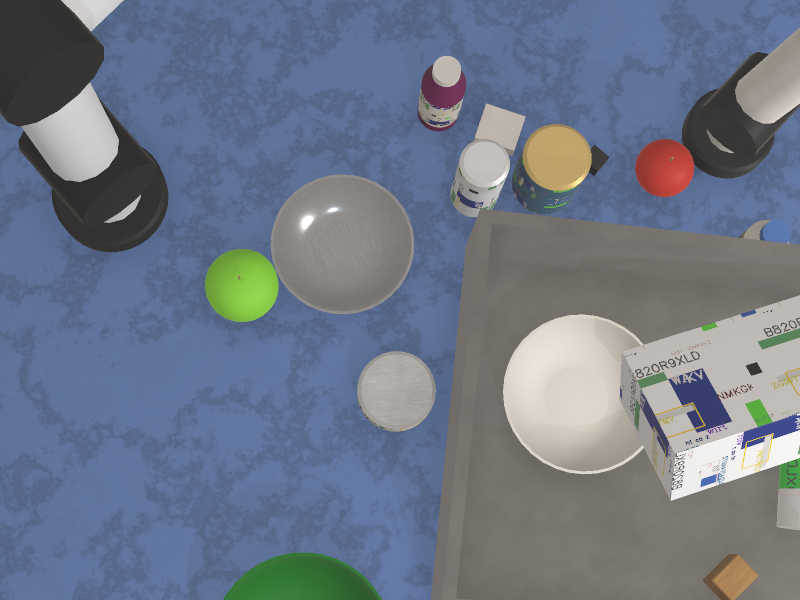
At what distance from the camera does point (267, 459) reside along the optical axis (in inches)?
61.74

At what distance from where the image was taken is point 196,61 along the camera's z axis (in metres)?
1.650

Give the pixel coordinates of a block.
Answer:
(500, 127)

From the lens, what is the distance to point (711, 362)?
4.661 ft

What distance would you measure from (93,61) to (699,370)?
657 millimetres

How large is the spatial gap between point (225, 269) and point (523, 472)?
0.392 m

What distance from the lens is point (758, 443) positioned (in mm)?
1394

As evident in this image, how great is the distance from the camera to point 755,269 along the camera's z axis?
152.9cm

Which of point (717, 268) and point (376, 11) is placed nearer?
point (717, 268)

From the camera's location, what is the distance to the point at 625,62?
5.484ft

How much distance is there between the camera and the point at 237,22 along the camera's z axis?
1.661 metres

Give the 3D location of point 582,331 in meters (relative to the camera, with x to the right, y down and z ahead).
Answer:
(0.200, 0.035, 1.579)

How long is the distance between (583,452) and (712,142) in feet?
1.244

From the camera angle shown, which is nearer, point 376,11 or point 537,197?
point 537,197

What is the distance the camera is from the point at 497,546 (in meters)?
1.558

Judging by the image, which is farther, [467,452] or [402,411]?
[402,411]

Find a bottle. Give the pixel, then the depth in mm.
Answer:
[441, 94], 1539 mm

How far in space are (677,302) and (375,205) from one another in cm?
35.6

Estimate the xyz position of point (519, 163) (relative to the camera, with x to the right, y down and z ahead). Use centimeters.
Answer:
(13.0, -14.8, 156.1)
